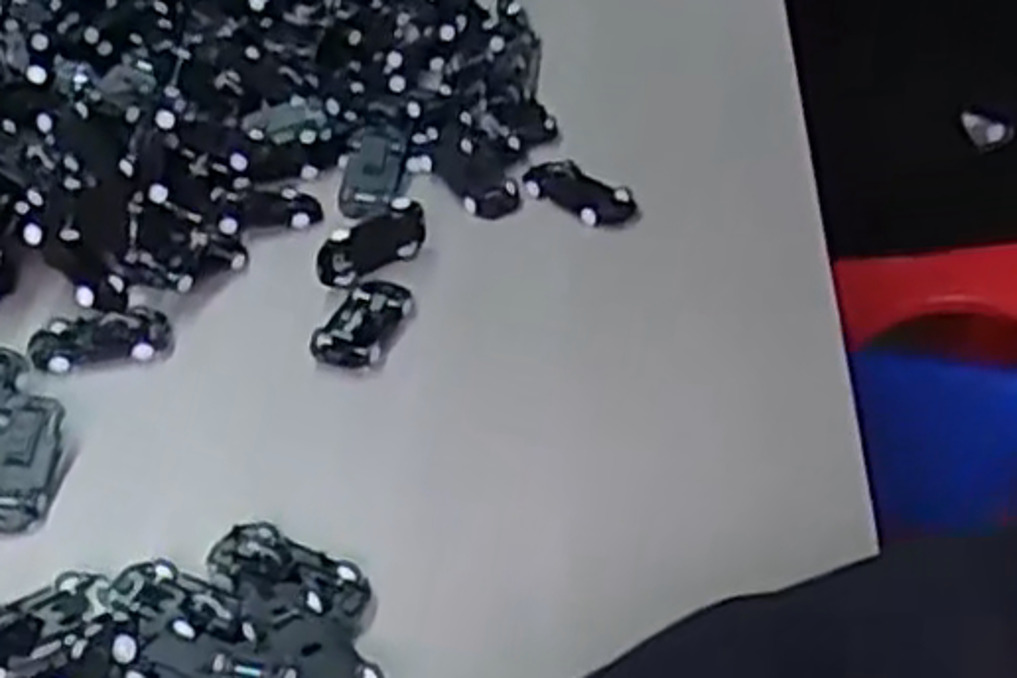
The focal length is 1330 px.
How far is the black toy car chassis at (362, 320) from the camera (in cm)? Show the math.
Opposite edges: (391, 281), (333, 368)
Physical size ≈ 5.0 cm
Size in the image = sqrt((391 - 333)^2 + (368 - 281)^2) = 105 px
Depth = focal length * physical size / size in the image = 1330 * 5.0 / 105 = 63.3 cm
